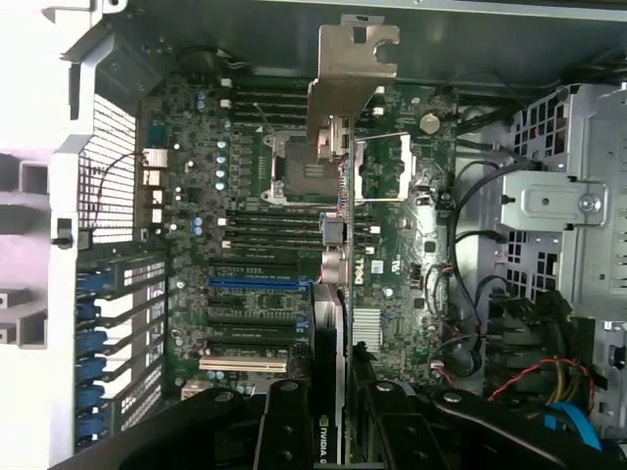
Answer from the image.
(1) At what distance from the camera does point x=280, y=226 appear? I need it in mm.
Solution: Roughly 387 mm.
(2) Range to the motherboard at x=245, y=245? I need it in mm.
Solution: The camera is 383 mm from the motherboard at x=245, y=245.
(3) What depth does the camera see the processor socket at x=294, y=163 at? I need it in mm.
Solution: I'd estimate 385 mm.
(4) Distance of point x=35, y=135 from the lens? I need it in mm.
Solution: I'd say 403 mm.
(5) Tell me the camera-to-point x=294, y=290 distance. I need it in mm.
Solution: Point x=294, y=290 sits about 391 mm away.
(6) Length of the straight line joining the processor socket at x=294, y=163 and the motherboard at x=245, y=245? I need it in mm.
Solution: 95 mm or so.
